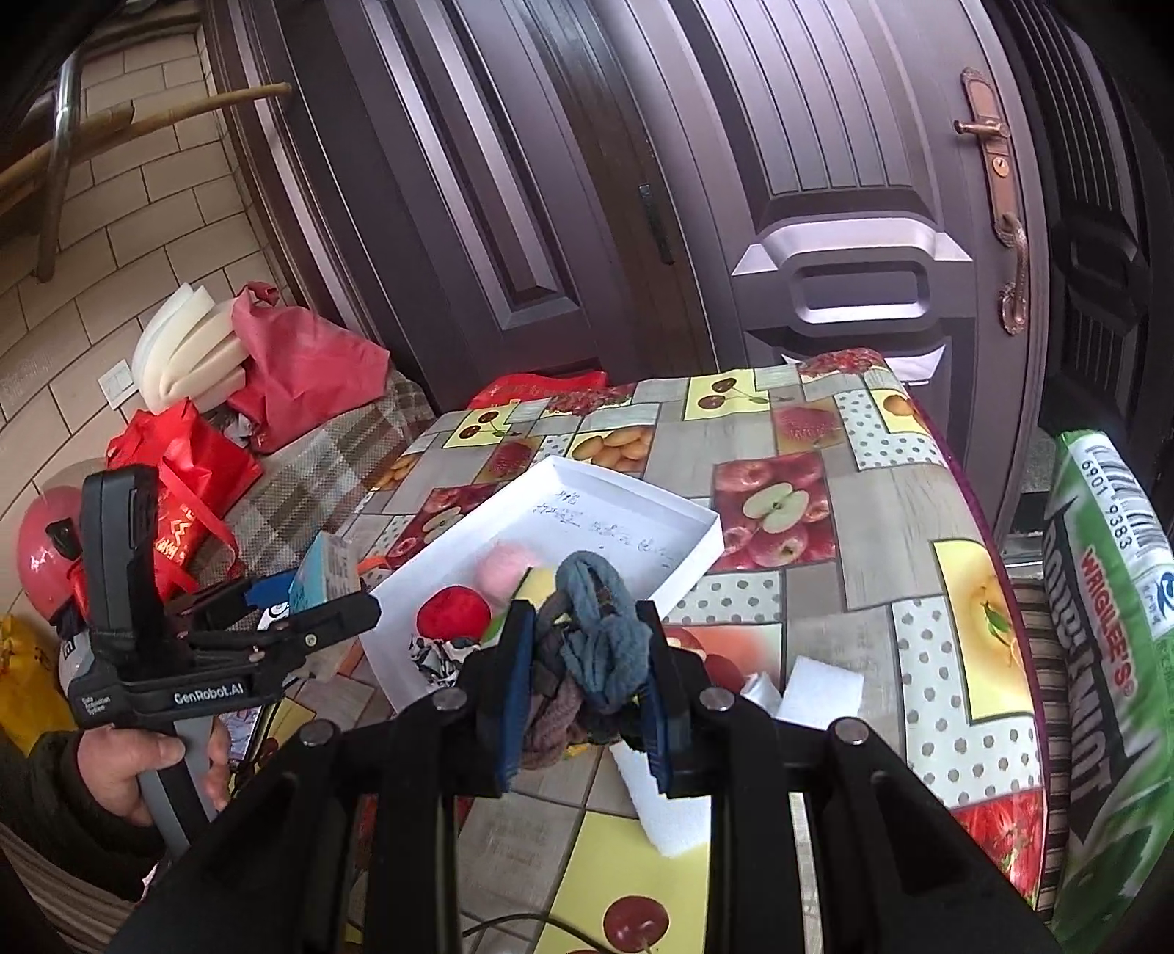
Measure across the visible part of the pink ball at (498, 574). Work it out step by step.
Physical size ≈ 5.9 cm
Endpoints: (482, 594), (523, 546)
Apparent size = sqrt((523 - 482)^2 + (594 - 546)^2) = 63 px
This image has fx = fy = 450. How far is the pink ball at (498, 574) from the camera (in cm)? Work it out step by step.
Distance = focal length * physical size / apparent size = 450 * 5.9 / 63 = 42.1 cm
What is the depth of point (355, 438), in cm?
77.6
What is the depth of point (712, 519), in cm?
37.7
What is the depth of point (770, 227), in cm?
67.8
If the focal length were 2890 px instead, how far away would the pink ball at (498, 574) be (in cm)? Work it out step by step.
Distance = focal length * physical size / apparent size = 2890 * 5.9 / 63 = 270.7 cm
